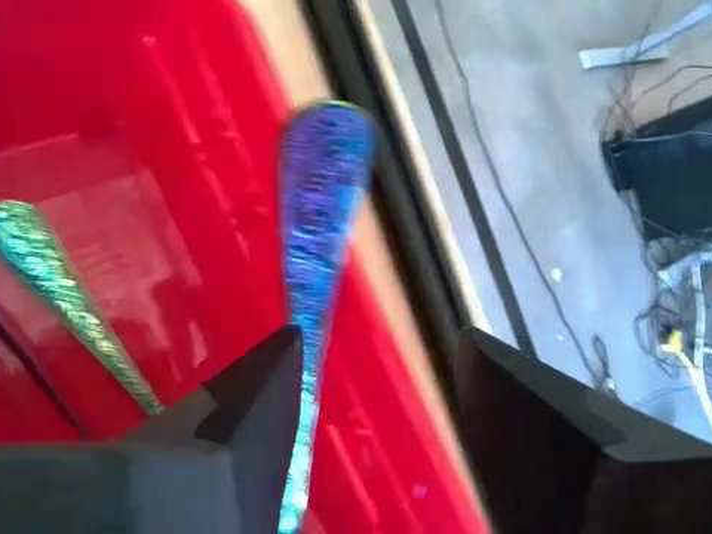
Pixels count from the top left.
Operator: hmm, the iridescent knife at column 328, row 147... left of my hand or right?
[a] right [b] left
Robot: b
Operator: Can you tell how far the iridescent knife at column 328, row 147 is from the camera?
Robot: 4 in
